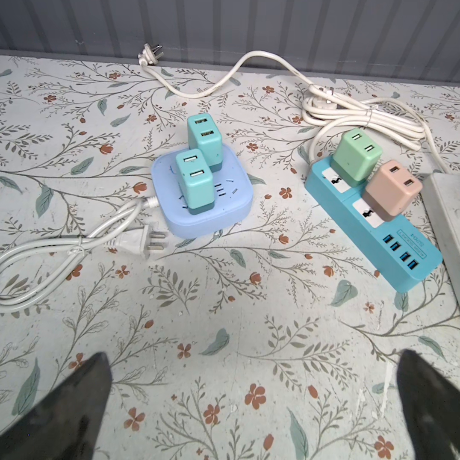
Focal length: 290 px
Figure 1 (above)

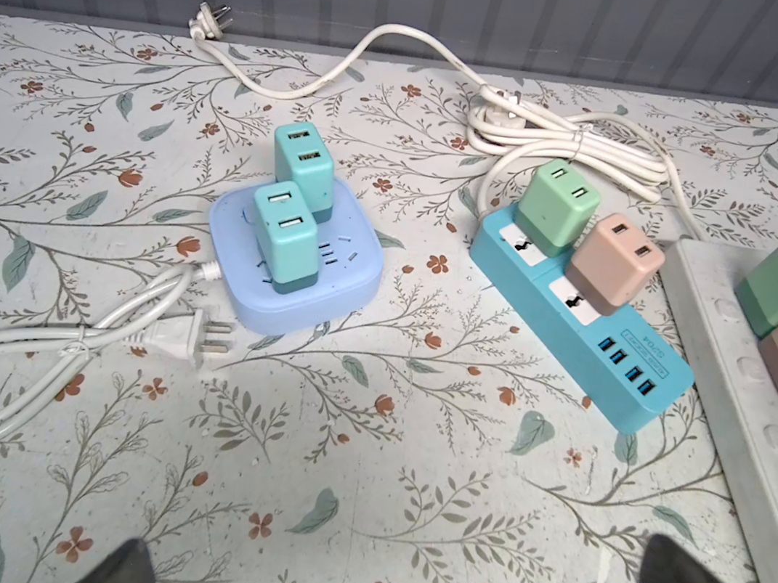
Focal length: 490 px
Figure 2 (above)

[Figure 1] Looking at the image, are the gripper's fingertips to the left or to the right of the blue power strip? Left
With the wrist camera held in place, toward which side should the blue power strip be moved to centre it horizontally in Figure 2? Left
